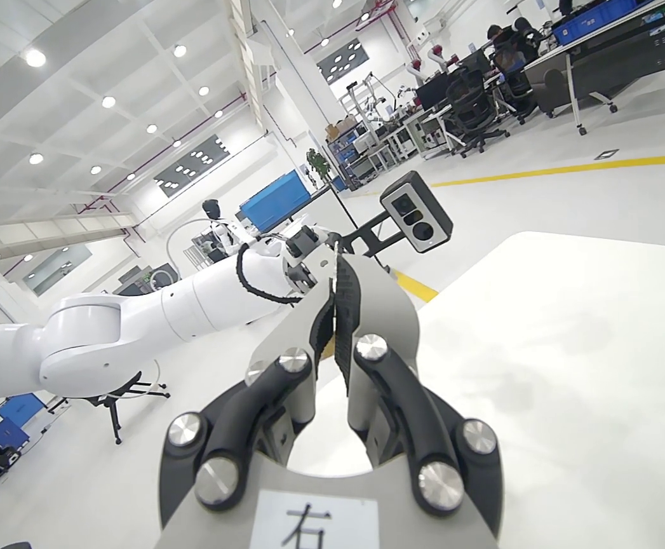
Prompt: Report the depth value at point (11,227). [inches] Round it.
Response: approx. 168 in

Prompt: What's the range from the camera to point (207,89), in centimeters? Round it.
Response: approx. 547 cm

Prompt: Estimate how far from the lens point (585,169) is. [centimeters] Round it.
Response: approx. 196 cm

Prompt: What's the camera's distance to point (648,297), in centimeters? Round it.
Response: approx. 32 cm

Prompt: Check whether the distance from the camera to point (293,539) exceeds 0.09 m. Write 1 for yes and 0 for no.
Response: 0

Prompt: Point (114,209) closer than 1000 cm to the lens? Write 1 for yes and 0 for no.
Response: 1

